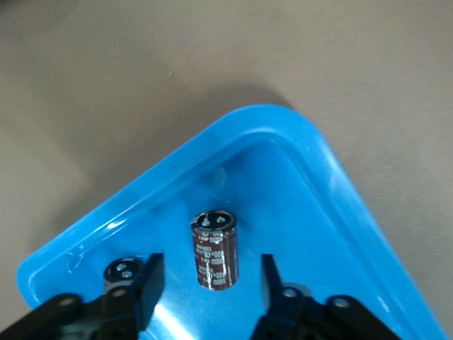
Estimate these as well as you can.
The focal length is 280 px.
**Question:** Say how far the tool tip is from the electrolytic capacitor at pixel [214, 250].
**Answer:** 0.025m

